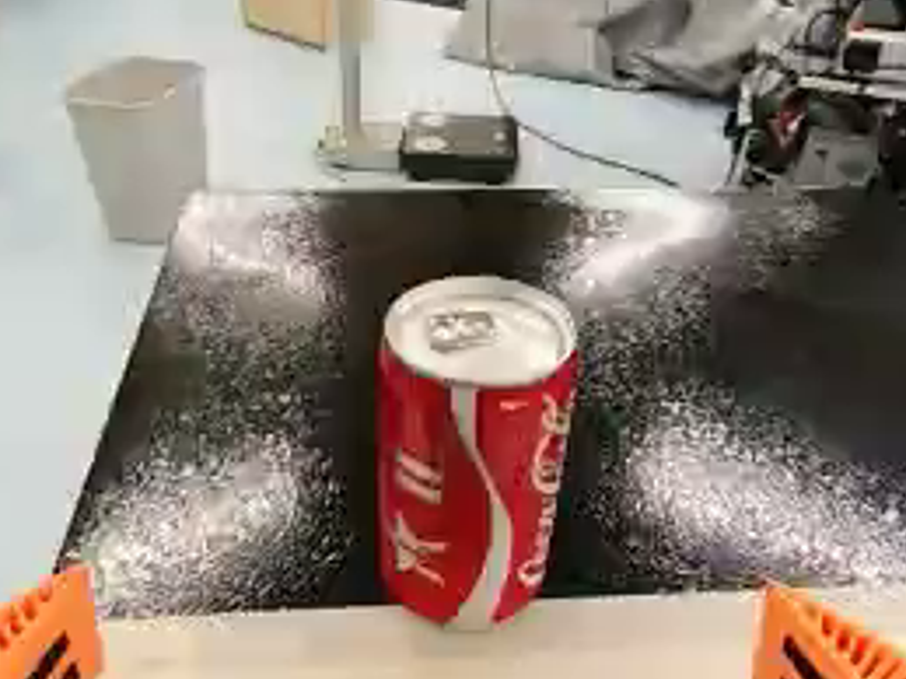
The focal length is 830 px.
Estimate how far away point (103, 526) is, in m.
0.334
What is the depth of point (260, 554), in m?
0.320
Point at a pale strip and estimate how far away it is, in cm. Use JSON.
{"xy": [655, 666], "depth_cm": 27.2}
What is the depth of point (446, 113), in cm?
270.6
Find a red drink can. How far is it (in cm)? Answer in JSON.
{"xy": [508, 456], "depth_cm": 23.7}
